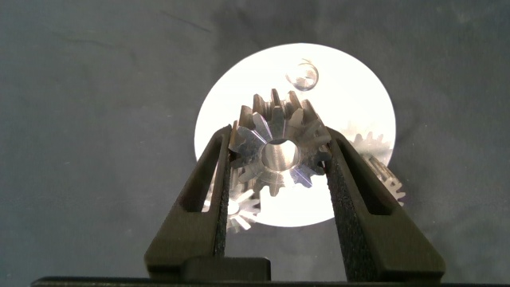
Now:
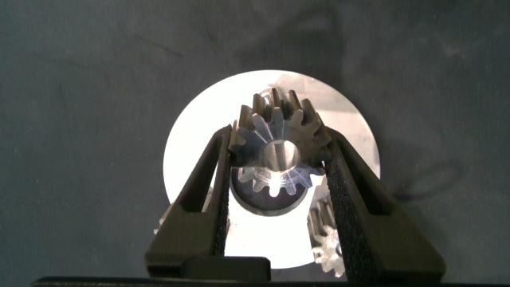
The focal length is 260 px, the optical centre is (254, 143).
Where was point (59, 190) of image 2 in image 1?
[89, 170]
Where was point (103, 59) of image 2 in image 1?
[129, 37]
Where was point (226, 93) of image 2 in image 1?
[256, 68]
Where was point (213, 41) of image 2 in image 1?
[241, 16]
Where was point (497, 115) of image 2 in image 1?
[499, 77]
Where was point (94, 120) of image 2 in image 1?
[122, 100]
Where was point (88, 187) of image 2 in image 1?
[119, 166]
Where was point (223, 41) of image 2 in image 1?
[251, 15]
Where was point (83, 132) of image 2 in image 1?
[111, 113]
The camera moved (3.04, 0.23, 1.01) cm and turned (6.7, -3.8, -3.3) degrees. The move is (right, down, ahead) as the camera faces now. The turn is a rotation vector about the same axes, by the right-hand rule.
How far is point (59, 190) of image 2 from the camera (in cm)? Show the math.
Match in image 1: (89, 170)
Lens distortion: small
Without the rotation = (89, 170) rotated by (-6.7, 3.8, 3.3) degrees = (108, 191)
Disparity in x = 108 - 59 = 49 px
Pixels from centre = 108 - 254 = -146 px
Depth = (focal length * move right - pixels from centre * move ahead) / disparity = (260 * 3.04 - (-146) * 1.01) / 49 = (790.4 - (-147.46)) / 49 = 937.86 / 49 = 19.1 cm
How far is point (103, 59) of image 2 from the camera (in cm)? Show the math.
Match in image 1: (129, 37)
Lens distortion: small
Without the rotation = (129, 37) rotated by (-6.7, 3.8, 3.3) degrees = (159, 67)
Disparity in x = 159 - 103 = 56 px
Pixels from centre = 159 - 254 = -95 px
Depth = (focal length * move right - pixels from centre * move ahead) / disparity = (260 * 3.04 - (-95) * 1.01) / 56 = (790.4 - (-95.95)) / 56 = 886.35 / 56 = 15.8 cm
